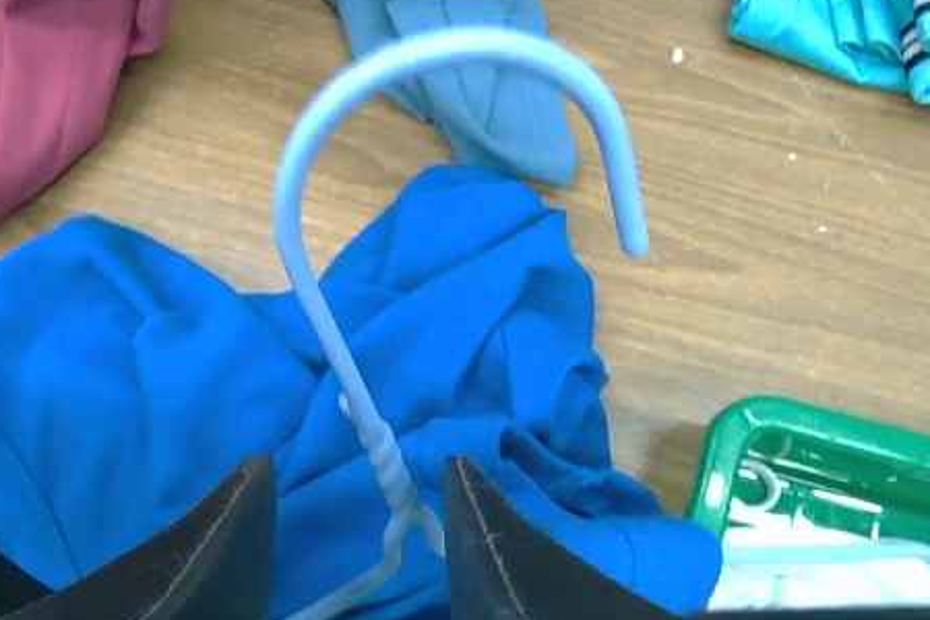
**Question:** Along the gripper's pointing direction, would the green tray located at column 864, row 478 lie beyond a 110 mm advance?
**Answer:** No.

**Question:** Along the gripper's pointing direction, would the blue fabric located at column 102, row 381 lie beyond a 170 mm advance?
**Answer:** No.

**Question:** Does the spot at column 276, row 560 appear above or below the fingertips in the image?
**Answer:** Below.

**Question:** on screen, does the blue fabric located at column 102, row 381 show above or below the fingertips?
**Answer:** Above.

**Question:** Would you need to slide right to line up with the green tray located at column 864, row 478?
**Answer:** Yes.

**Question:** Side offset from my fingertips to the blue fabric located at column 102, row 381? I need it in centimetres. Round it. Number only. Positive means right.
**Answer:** -11

